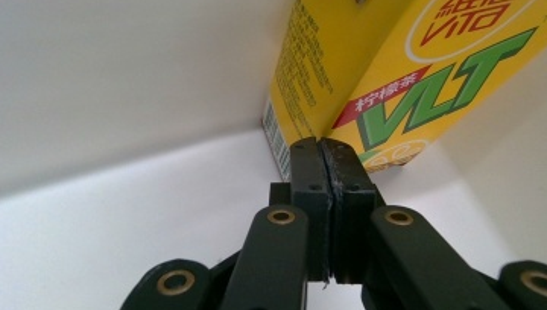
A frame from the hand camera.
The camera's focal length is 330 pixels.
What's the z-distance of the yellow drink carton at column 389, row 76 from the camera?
~83 mm
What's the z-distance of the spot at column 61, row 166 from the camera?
~132 mm
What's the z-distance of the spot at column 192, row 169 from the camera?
~143 mm
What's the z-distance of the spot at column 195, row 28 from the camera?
~106 mm
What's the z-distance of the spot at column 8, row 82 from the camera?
~98 mm
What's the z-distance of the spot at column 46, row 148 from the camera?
~124 mm
